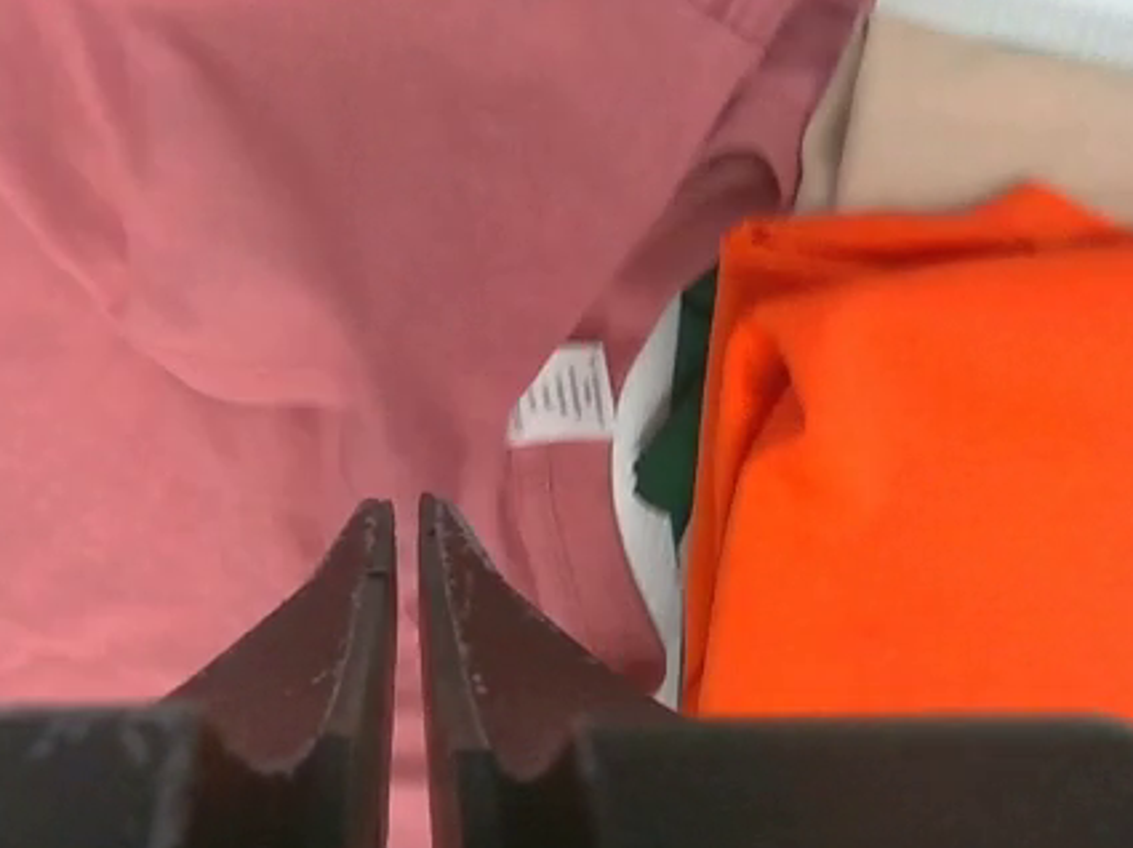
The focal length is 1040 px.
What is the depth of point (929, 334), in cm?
19.9
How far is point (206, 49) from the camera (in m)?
0.273
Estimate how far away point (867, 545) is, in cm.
21.4
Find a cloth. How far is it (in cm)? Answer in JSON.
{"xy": [982, 468], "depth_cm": 20.8}
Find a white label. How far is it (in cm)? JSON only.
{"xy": [566, 401], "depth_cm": 28.6}
